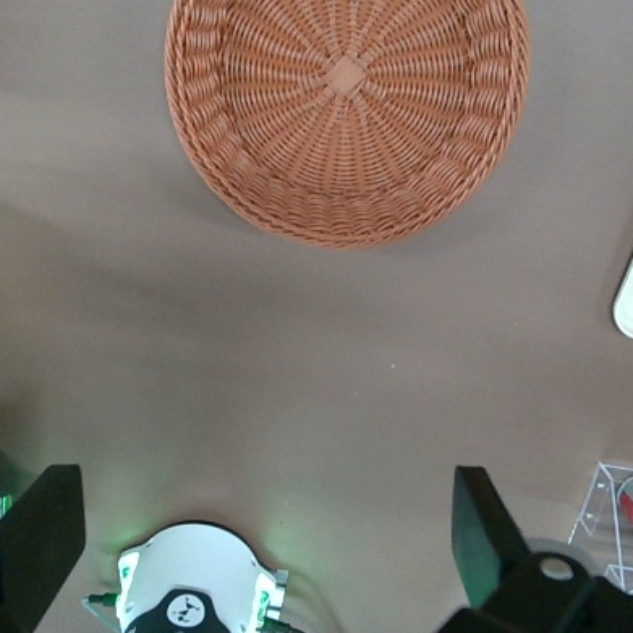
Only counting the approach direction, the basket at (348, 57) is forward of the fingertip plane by 16.1 in.
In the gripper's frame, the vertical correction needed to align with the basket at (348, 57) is 6.8 in up.
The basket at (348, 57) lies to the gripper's right.
